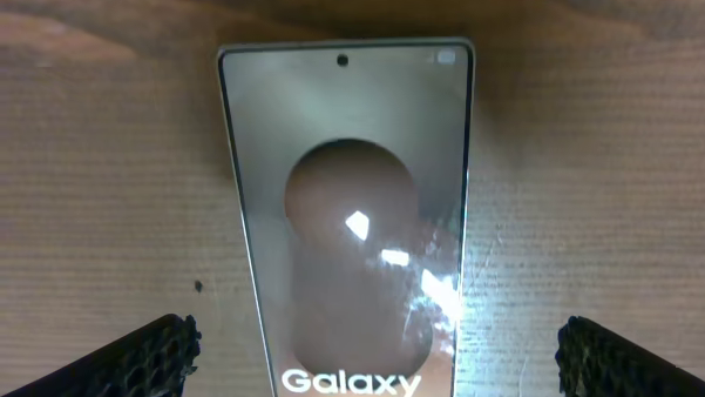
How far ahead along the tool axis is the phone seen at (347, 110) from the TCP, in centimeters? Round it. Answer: 5 centimeters
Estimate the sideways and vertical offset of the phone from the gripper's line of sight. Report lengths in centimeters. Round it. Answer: left by 1 centimeter, then up by 5 centimeters
